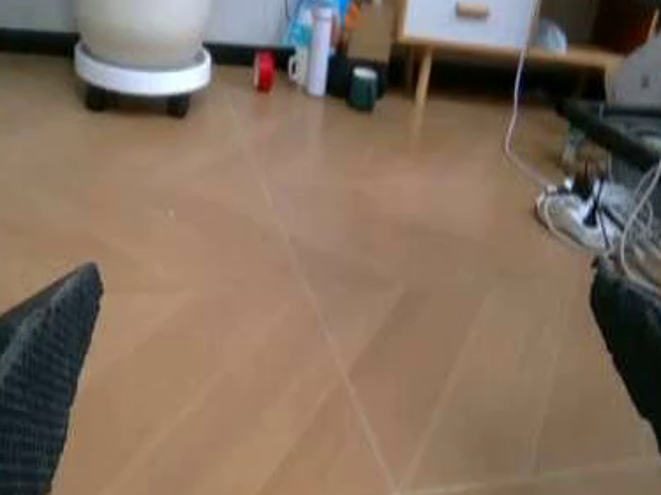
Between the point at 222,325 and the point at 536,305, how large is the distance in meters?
0.630

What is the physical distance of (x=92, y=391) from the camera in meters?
0.766

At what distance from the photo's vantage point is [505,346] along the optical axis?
1038 millimetres

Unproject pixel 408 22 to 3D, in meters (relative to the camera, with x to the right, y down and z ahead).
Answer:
(0.254, -0.561, 1.938)

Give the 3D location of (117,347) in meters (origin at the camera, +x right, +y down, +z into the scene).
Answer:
(-0.327, 0.115, 0.846)

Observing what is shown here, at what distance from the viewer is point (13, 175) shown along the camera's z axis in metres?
1.215

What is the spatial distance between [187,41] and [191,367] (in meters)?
0.942

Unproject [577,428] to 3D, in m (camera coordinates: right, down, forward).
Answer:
(0.380, 0.211, 0.904)

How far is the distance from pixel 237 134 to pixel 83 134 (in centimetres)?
41.2

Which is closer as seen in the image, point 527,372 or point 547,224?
point 527,372

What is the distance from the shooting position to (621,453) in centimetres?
88.2

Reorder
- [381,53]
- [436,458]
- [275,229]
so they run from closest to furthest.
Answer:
[436,458], [275,229], [381,53]

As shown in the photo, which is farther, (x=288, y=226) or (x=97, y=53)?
(x=97, y=53)

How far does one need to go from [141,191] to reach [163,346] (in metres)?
0.468

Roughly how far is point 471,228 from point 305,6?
99.2cm

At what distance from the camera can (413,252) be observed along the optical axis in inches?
48.69

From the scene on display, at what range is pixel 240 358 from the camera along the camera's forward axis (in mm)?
883

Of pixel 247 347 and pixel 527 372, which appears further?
pixel 527 372

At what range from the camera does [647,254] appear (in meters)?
1.397

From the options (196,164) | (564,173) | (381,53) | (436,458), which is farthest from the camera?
(381,53)

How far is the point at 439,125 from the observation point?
1.935m

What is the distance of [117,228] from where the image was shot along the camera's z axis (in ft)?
3.650

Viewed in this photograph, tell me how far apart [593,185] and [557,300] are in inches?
17.02
